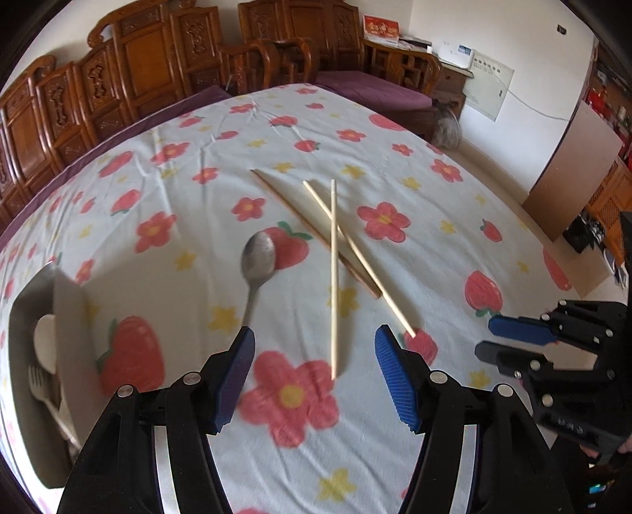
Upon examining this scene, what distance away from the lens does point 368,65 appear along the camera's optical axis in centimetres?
100.8

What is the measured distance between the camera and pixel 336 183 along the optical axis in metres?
0.263

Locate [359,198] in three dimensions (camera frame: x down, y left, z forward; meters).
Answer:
(-0.076, -0.047, 0.251)

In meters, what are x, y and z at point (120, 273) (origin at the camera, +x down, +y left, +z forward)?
(0.004, 0.199, 0.190)

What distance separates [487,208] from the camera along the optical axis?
264mm

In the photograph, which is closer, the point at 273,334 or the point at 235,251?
the point at 273,334

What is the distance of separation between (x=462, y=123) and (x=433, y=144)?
34.1 cm

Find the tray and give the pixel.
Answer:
[23,316]

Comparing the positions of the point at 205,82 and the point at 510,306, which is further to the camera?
the point at 205,82

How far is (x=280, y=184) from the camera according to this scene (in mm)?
258

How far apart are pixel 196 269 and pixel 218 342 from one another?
72mm

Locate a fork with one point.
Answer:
(44,392)

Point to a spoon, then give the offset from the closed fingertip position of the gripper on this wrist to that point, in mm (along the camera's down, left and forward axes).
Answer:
[257,263], offset (-39, 48, 66)

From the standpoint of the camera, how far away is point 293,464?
121 millimetres

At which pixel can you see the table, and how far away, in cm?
(434, 301), 18.9 cm

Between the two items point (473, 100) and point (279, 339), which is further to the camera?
point (473, 100)

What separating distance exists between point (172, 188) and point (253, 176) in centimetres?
10.7

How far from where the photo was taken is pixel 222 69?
2.468 feet

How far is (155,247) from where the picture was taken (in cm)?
20.8

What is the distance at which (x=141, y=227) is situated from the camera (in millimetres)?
222

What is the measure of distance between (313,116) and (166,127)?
304mm
